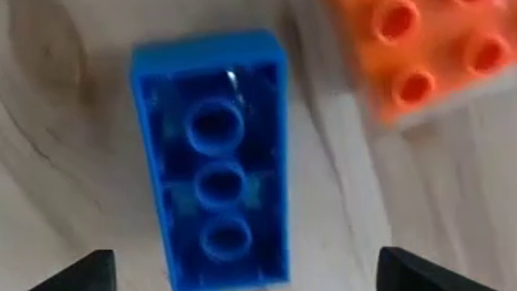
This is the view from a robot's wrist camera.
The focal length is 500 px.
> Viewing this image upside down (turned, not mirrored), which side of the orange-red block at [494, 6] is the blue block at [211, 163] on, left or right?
Right
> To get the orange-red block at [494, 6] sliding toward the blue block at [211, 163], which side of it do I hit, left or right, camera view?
Right
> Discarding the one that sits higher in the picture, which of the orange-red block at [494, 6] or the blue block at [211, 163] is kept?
The blue block
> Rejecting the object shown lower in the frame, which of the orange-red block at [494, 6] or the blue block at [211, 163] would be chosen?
The orange-red block
